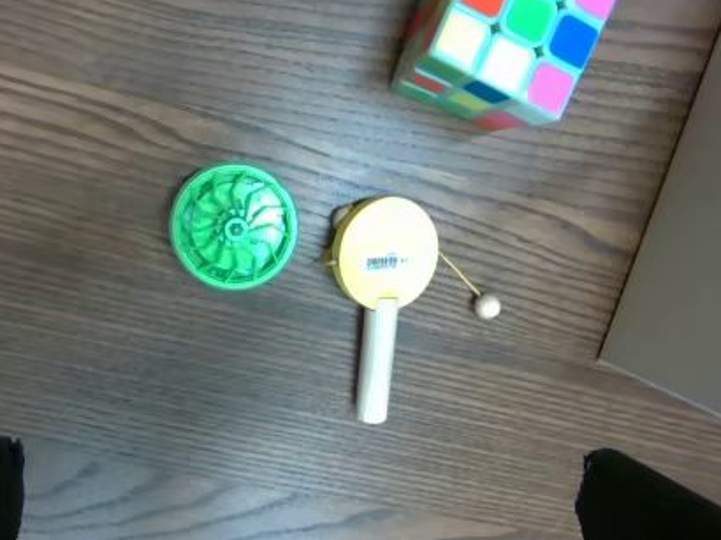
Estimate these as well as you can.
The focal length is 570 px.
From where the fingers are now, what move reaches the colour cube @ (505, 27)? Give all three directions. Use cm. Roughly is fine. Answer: right 7 cm, up 6 cm and forward 15 cm
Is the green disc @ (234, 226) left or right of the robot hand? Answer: left
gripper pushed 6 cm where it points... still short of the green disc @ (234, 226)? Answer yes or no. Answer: yes
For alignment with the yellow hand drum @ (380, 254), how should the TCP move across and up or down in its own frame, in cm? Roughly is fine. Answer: right 3 cm and down 3 cm
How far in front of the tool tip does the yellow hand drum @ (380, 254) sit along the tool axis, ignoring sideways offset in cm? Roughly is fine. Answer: about 15 cm
